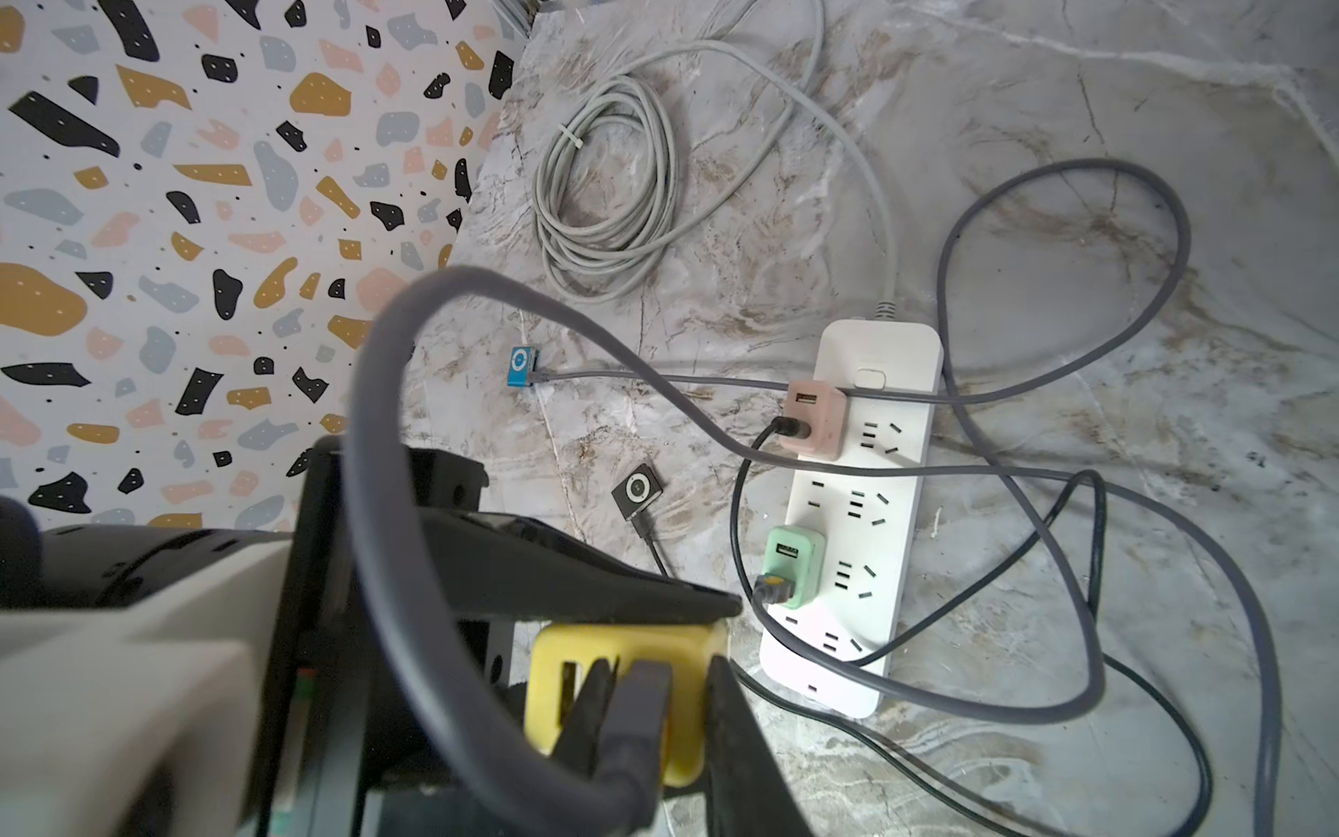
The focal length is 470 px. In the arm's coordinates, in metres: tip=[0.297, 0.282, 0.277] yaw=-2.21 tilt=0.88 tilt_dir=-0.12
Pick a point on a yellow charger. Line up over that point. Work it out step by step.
Yellow charger: pixel (616, 646)
Where the gripper would land: (857, 599)
Gap right in the picture ≈ -0.009 m
Gap up in the picture ≈ 0.006 m (measured in the arm's xy plane; from this camera angle, the point appears below the landing spot)
Picture right, in the arm's axes = (cos(yaw), sin(yaw)) = (cos(-2.21), sin(-2.21)) = (-0.597, -0.803)
Picture up, in the arm's axes = (-sin(yaw), cos(yaw)) = (0.803, -0.597)
Move = gap right * picture right + gap up * picture up = -0.009 * (-0.597, -0.803) + 0.006 * (0.803, -0.597) = (0.010, 0.004) m
Target = tip + move = (0.297, 0.282) + (0.010, 0.004) = (0.307, 0.286) m
Distance to move = sqrt(0.010^2 + 0.004^2) = 0.011 m
Lined up to begin with (within 0.02 m)? 0.011 < 0.02, so yes
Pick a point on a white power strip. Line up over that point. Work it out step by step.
White power strip: pixel (862, 521)
Where the gripper would land: (857, 599)
Gap right in the picture ≈ 0.007 m
Gap up in the picture ≈ 0.043 m
Picture right, in the arm's axes = (cos(yaw), sin(yaw)) = (cos(-2.21), sin(-2.21)) = (-0.597, -0.803)
Picture up, in the arm's axes = (-sin(yaw), cos(yaw)) = (0.803, -0.597)
Move = gap right * picture right + gap up * picture up = 0.007 * (-0.597, -0.803) + 0.043 * (0.803, -0.597) = (0.030, -0.031) m
Target = tip + move = (0.297, 0.282) + (0.030, -0.031) = (0.327, 0.251) m
Distance to move = sqrt(0.030^2 + (-0.031)^2) = 0.043 m
Lined up to begin with (within 0.02 m)? 0.043 >= 0.02, so no
